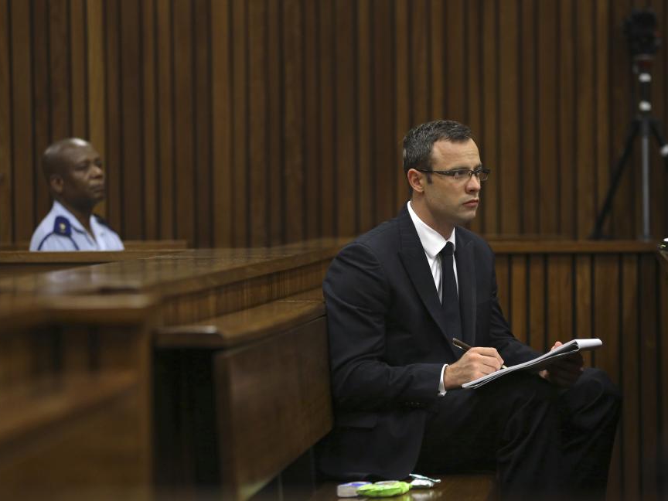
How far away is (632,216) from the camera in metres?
11.7

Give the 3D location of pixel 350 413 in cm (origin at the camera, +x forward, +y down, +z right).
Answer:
(605, 45, 5)

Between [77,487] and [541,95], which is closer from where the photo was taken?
[77,487]

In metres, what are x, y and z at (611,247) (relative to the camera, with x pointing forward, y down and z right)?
(9.06, -0.01, 1.15)

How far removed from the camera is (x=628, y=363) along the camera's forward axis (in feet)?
29.7

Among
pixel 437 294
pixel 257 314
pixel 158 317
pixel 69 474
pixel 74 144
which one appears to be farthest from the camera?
pixel 74 144

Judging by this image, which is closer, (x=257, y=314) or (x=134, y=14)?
(x=257, y=314)

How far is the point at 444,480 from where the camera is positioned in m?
5.97

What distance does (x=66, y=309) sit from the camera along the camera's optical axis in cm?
355

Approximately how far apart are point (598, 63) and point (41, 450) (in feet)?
29.9

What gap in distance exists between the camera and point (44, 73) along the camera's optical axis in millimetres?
12507

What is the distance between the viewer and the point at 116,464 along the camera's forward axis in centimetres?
350

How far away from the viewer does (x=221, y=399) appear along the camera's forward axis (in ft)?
13.7

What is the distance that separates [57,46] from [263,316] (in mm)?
7766

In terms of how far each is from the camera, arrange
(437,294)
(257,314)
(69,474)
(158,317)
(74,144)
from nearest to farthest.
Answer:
(69,474) → (158,317) → (257,314) → (437,294) → (74,144)

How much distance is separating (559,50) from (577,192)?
0.78 metres

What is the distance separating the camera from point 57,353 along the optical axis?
3613 mm

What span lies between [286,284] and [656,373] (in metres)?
3.17

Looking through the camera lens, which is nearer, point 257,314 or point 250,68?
point 257,314

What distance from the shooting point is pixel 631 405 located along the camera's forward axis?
358 inches

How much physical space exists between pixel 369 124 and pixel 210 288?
298 inches

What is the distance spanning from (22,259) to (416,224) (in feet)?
7.45

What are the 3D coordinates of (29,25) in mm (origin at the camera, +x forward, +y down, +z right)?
(12475, -1279, -1732)
